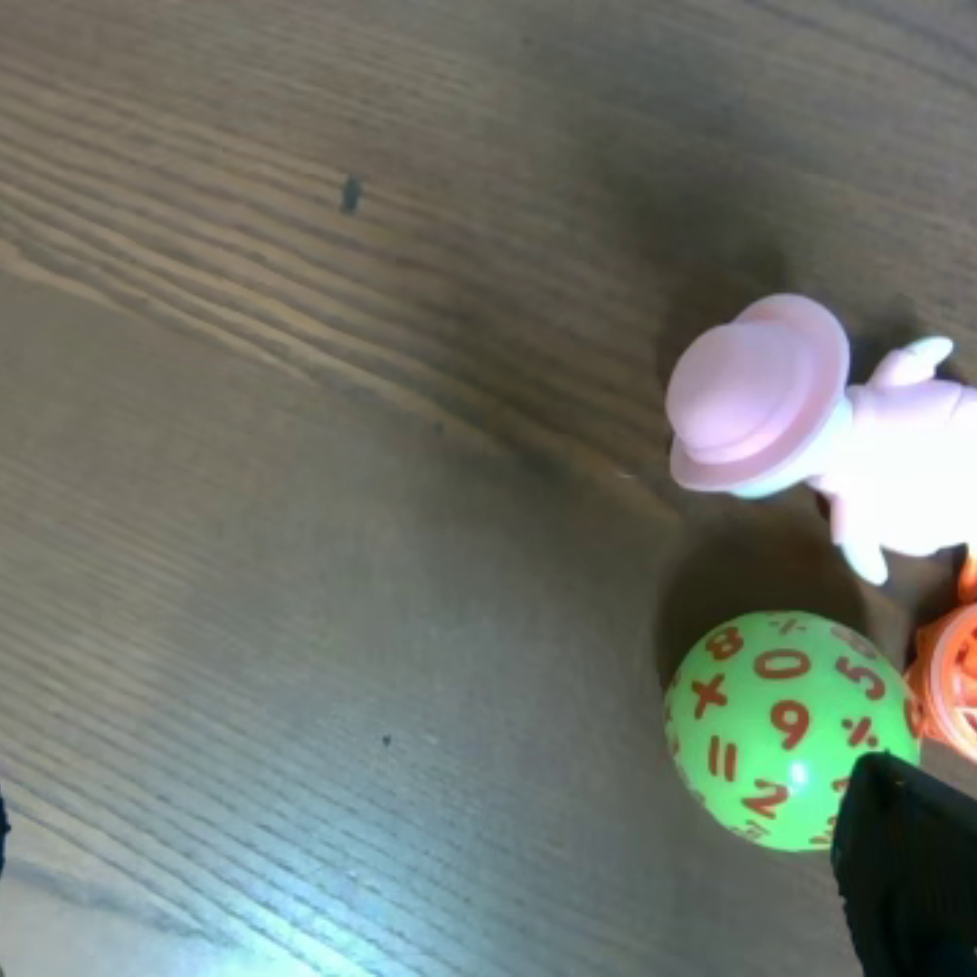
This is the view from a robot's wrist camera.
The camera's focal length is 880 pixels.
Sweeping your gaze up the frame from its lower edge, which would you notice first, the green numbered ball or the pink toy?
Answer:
the green numbered ball
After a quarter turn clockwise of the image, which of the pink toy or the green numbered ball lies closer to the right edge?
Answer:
the pink toy
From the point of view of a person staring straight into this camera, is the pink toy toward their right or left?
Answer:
left
